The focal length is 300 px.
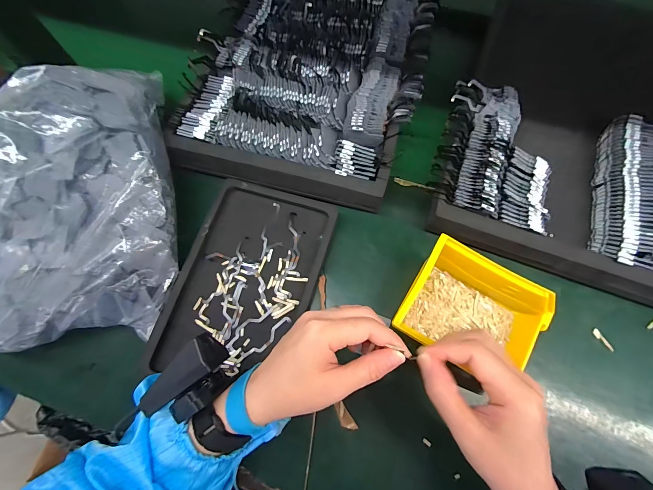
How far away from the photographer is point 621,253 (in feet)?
1.048

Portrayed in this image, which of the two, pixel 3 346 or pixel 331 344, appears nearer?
pixel 331 344

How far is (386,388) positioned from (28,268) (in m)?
0.445

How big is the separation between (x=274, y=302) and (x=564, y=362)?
32.8cm

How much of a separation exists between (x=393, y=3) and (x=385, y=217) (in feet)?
1.111

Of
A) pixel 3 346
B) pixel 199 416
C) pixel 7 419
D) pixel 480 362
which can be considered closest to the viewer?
pixel 480 362

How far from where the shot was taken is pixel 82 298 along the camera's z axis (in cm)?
33.1

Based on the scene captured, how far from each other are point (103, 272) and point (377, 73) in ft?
1.377

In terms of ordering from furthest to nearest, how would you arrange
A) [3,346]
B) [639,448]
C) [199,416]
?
[3,346] → [639,448] → [199,416]

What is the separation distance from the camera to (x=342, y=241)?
1.275 feet

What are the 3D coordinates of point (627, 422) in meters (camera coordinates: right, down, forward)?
(0.310, 0.182, 0.313)

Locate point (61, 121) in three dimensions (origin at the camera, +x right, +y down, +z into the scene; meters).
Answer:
(-0.278, -0.129, 0.320)

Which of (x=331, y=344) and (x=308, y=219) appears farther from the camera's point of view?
(x=308, y=219)

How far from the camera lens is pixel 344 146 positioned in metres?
0.372

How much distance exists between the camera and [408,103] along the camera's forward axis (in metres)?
0.387

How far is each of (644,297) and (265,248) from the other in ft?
1.428

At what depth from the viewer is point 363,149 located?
0.373m

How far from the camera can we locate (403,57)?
43.0 centimetres

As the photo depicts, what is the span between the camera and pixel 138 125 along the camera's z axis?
0.351 meters

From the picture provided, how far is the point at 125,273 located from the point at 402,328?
307 mm

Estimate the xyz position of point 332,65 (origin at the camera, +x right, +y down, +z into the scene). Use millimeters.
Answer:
(8, -254, 432)

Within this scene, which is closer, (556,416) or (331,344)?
(331,344)

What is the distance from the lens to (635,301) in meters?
0.353
